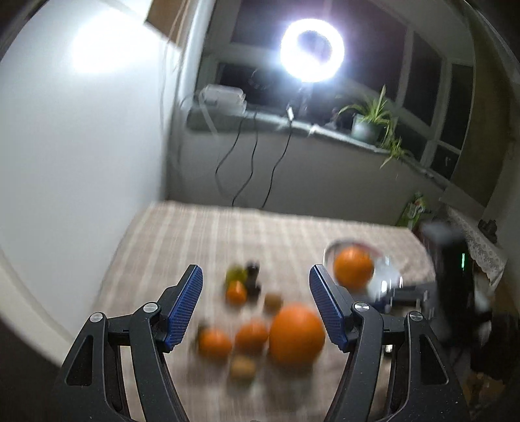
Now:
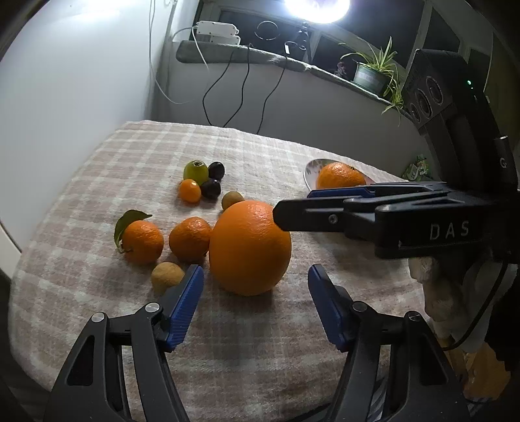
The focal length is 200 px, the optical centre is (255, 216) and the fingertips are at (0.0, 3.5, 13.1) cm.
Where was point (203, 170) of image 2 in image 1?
[242, 271]
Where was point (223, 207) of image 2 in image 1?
[266, 305]
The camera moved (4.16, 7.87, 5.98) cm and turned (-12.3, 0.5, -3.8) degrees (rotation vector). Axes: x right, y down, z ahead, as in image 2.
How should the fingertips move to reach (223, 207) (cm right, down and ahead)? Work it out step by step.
Same point in image 1: (266, 305)
Lens distortion: too large to triangulate
Depth: about 21.3 cm
Right of the camera = (x - centre x) * depth / focal length = (223 - 255) * 21.3 / 200 = -3.4 cm
Down from the camera = (y - centre y) * depth / focal length = (207 - 216) * 21.3 / 200 = -1.0 cm
Offset = (right, down, depth) - fingertips = (-3.4, -1.0, 21.3) - (0.0, 3.5, 13.1) = (-3.4, -4.5, 8.2) cm
Would closing now pinch that exact spot? no
